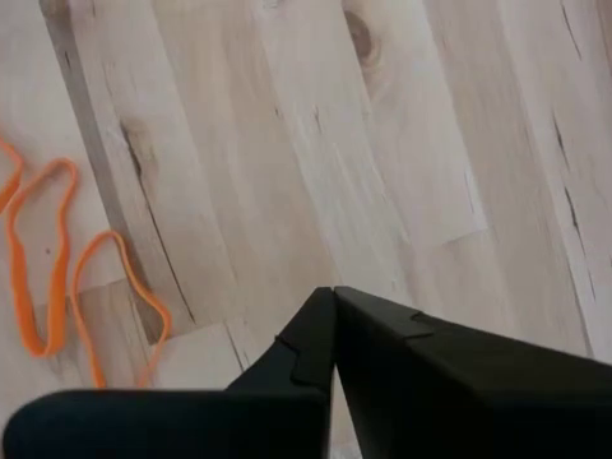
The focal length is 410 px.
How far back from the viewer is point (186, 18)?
0.598 feet

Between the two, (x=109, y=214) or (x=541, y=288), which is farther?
(x=541, y=288)

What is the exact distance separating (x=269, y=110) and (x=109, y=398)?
17.2 cm

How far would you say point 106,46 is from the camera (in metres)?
0.17

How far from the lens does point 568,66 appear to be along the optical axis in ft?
0.77

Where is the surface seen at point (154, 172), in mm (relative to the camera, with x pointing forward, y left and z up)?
(177, 66, 25)

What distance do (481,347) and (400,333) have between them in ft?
0.05

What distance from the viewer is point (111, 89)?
6.84 inches

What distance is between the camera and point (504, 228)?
22.1 centimetres

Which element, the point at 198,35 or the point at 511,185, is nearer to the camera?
the point at 198,35

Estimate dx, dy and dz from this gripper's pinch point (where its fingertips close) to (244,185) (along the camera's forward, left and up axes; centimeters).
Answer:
(7.8, 3.5, 3.9)

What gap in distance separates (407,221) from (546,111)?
0.10 m

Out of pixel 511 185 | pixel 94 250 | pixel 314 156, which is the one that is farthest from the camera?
pixel 511 185

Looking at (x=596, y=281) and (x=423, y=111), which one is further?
(x=596, y=281)

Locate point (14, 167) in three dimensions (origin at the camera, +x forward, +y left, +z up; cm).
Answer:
(16.3, 11.9, 2.5)

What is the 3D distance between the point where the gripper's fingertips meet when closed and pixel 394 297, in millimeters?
103

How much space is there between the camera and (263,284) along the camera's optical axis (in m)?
0.19

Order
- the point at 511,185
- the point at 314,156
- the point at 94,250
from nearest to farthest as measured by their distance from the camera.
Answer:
the point at 94,250 < the point at 314,156 < the point at 511,185

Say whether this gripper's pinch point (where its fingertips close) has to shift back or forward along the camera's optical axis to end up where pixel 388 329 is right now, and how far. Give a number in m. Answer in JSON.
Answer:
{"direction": "back", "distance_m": 0.033}

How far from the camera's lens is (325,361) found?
65 mm

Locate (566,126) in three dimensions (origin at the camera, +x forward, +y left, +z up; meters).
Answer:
(0.234, -0.145, 0.057)

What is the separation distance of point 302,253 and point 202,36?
0.355 feet

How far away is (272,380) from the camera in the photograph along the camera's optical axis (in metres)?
0.06

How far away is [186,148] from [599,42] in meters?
0.24

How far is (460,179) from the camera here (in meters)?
0.22

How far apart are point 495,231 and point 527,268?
0.091 ft

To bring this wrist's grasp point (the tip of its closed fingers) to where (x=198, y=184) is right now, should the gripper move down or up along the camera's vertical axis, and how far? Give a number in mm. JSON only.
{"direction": "up", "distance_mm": 39}
